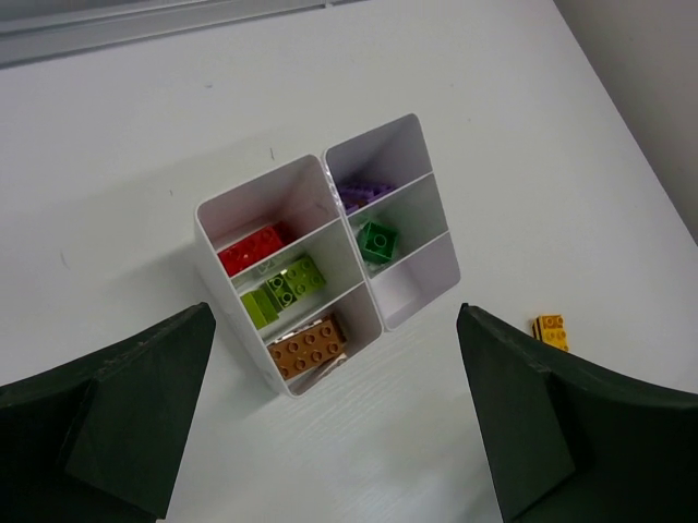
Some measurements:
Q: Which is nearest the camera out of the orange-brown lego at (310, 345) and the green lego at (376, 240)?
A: orange-brown lego
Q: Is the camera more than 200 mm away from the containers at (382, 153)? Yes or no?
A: yes
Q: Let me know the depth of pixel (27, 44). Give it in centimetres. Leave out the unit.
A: 37.5
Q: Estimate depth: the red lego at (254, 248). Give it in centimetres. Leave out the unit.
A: 35.8
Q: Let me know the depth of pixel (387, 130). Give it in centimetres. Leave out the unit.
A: 34.5
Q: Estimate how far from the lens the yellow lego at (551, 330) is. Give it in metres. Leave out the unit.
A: 0.482
